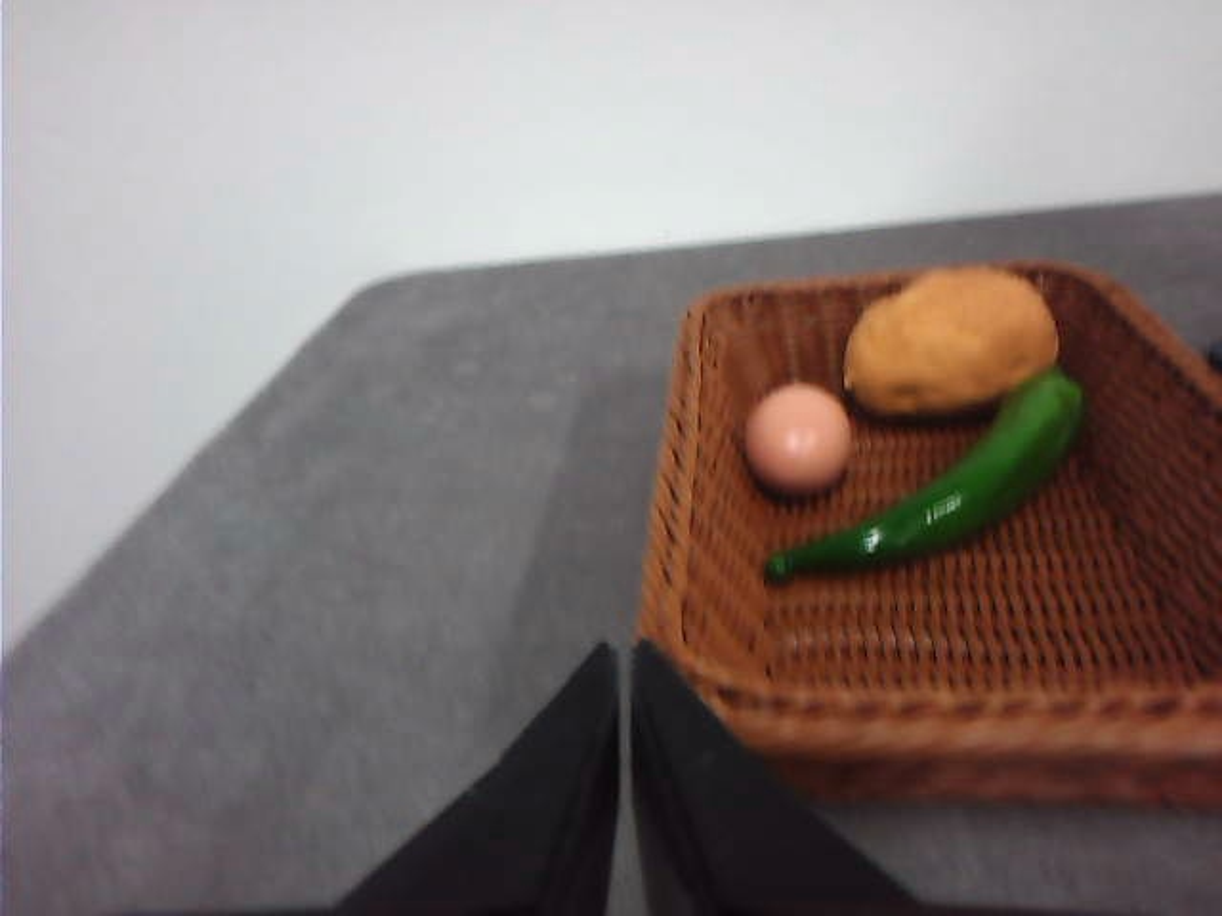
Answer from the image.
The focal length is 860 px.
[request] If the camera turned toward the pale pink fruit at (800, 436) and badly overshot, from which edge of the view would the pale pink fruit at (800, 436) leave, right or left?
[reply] Left.
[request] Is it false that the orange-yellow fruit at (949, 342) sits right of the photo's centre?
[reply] No.
